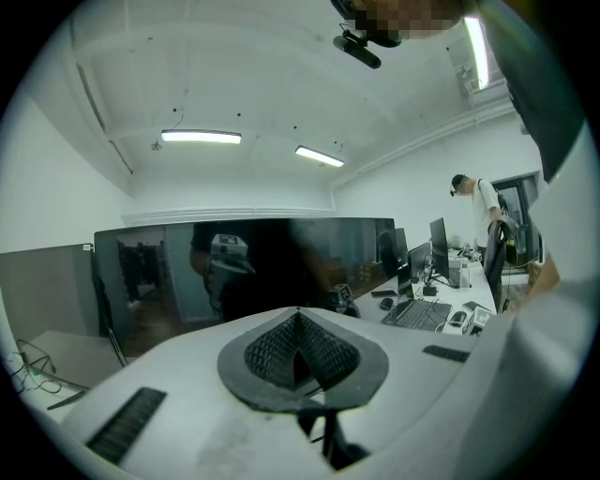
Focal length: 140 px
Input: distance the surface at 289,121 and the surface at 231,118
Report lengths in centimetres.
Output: approx. 105.5 centimetres
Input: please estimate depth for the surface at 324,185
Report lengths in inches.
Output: approx. 171.0 inches
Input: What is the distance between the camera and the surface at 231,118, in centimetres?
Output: approx. 185.5 centimetres
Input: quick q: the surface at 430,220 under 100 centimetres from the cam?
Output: nope
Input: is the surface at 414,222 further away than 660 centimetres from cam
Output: nope
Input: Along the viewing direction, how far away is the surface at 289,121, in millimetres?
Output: approx. 2204 millimetres
